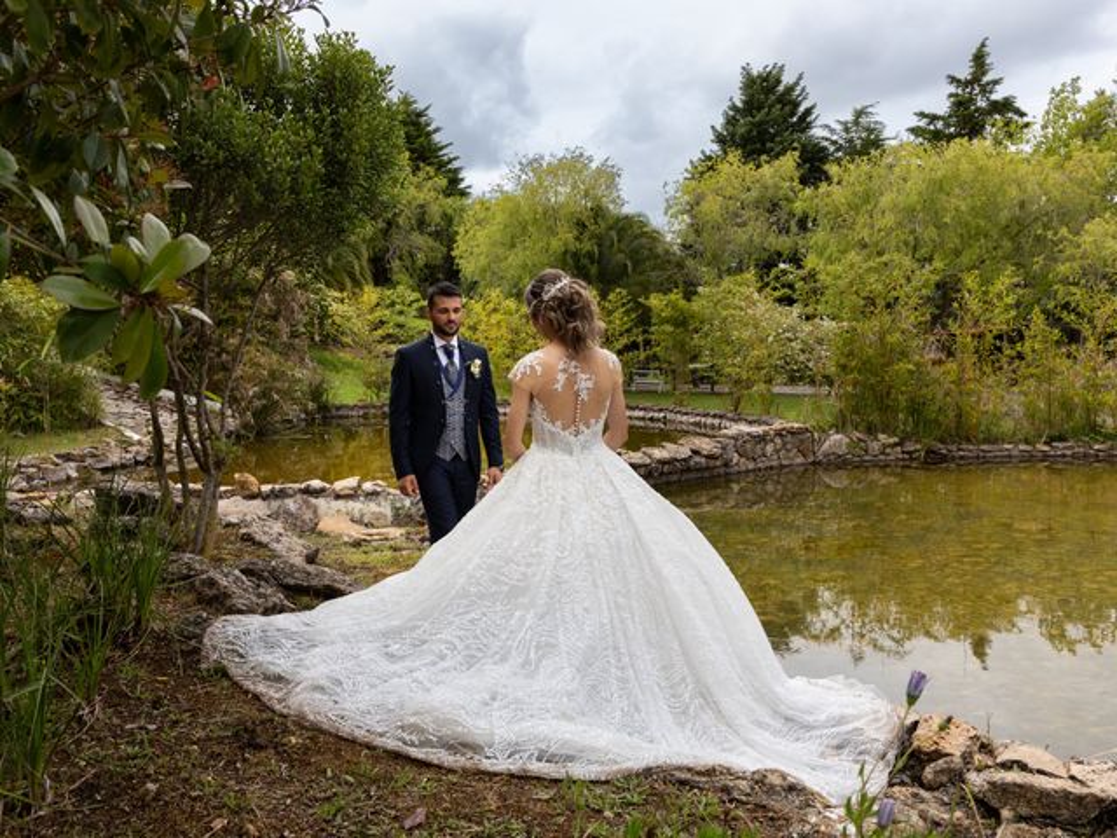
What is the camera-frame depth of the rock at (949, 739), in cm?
349.6
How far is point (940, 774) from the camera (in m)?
3.32
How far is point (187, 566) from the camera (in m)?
4.36
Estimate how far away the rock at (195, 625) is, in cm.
361.1
